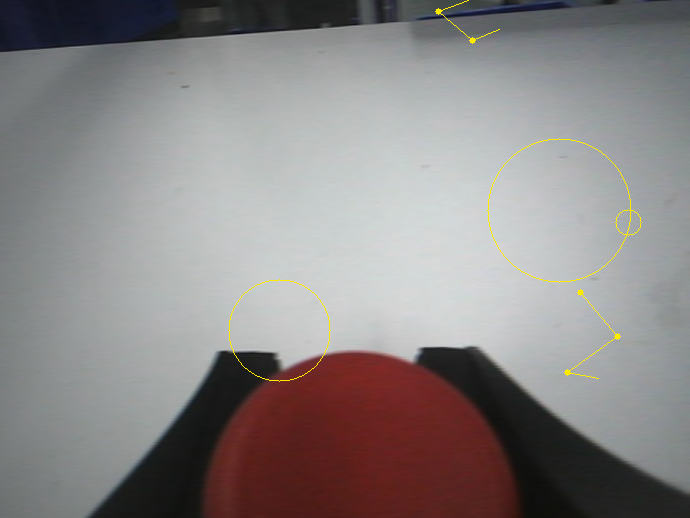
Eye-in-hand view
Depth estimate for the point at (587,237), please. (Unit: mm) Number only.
183

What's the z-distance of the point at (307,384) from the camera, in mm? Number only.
85

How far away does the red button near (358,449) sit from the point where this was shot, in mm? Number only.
77

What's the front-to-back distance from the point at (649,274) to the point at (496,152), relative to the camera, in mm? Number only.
53

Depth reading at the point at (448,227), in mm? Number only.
194

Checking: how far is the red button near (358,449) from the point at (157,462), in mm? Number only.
31

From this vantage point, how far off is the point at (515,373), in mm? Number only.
150

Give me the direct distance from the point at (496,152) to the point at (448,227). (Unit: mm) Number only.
49

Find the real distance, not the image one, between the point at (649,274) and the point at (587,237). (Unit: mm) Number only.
22

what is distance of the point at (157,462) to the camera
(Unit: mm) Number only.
84

